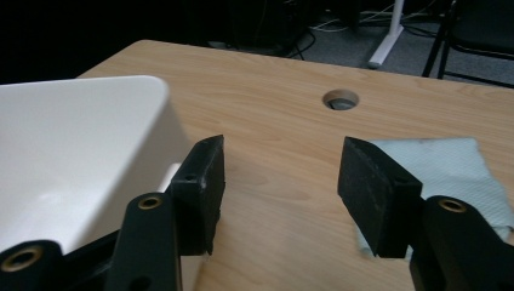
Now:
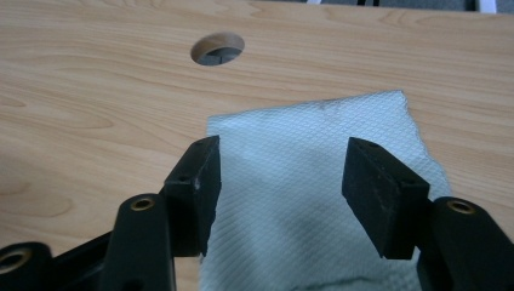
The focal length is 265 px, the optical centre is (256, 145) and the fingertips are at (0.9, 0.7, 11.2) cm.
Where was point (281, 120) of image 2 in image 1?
[395, 147]
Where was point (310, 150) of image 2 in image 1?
[413, 166]
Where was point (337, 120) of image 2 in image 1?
[431, 150]
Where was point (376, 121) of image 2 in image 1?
[456, 154]
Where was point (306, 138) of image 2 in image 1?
[411, 159]
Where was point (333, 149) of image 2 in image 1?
[428, 167]
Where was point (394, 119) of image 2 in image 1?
[469, 154]
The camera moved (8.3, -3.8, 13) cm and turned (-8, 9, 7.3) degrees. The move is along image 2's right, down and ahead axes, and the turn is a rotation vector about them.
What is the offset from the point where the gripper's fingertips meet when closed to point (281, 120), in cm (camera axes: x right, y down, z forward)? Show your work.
Match in image 1: (395, 147)
Lens distortion: small
Without the rotation = (395, 147) rotated by (8, -9, -7.3) degrees = (344, 97)
Disparity in x = 344 − 281 = 63 px
Pixels from centre = 344 − 256 = 88 px
Depth = (focal length × move right − pixels from centre × move ahead) / disparity = (265 × 8.3 − 88 × 13) / 63 = (2199.5 − 1144) / 63 = 1055.5 / 63 = 16.8 cm
Right of the camera = (x − centre x) × depth / focal length = (281 − 256) × 16.8 / 265 = 1.6 cm
Down from the camera = (y − centre y) × depth / focal length = (120 − 145) × 16.8 / 265 = -1.6 cm
From the fingertips = (right, down, depth) − fingertips = (1.6, -1.6, 16.8) − (0.9, 0.7, 11.2) = (0.7, -2.3, 5.6) cm
Between the fingers? no
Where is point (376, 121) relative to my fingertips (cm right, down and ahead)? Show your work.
Match in image 1: (456, 154)
Lens distortion: small
Without the rotation = (456, 154) rotated by (8, -9, -7.3) degrees = (396, 97)
Disparity in y = 97 − 121 = -24 px
Pixels from centre = 97 − 145 = -48 px
Depth = (focal length × move down − pixels from centre × move ahead) / disparity = (265 × (-3.8) − (-48) × 13) / (-24) = (-1007 − (-624)) / (-24) = -383 / (-24) = 16.0 cm
Right of the camera = (x − centre x) × depth / focal length = (376 − 256) × 16.0 / 265 = 7.2 cm
Down from the camera = (y − centre y) × depth / focal length = (121 − 145) × 16.0 / 265 = -1.4 cm
From the fingertips = (right, down, depth) − fingertips = (7.2, -1.4, 16.0) − (0.9, 0.7, 11.2) = (6.3, -2.1, 4.8) cm
Between the fingers? no
